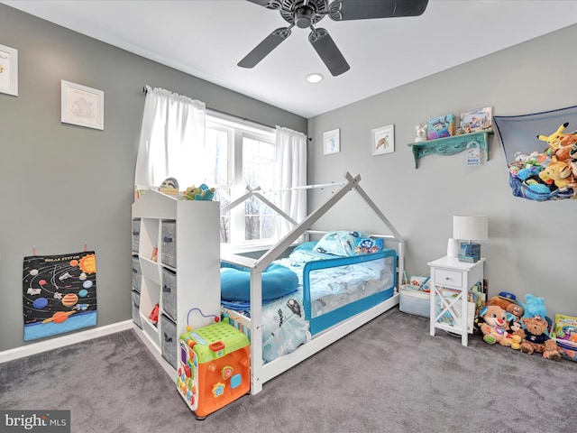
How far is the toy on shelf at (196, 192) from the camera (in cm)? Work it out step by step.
Edges: (183, 192), (214, 193)
True size ≈ 19.2 cm
Size in pixels = √((214 − 183)² + (193 − 192)²) = 31 px
Focal length ≈ 260 px
Depth = focal length × true size / size in pixels = 260 × 19.2 / 31 = 161.0 cm
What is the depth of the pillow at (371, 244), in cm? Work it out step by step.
Edges: (354, 247), (384, 244)
True size ≈ 34.3 cm
Size in pixels = √((384 − 354)² + (247 − 244)²) = 30 px
Depth = focal length × true size / size in pixels = 260 × 34.3 / 30 = 297.3 cm
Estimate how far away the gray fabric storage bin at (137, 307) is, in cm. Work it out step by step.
Edges: (135, 290), (137, 327)
True size ≈ 31.4 cm
Size in pixels = √((137 − 135)² + (327 − 290)²) = 37 px
Depth = focal length × true size / size in pixels = 260 × 31.4 / 37 = 220.6 cm
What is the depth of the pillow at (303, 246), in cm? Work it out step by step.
Edges: (293, 250), (316, 241)
True size ≈ 31.7 cm
Size in pixels = √((316 − 293)² + (250 − 241)²) = 25 px
Depth = focal length × true size / size in pixels = 260 × 31.7 / 25 = 329.7 cm
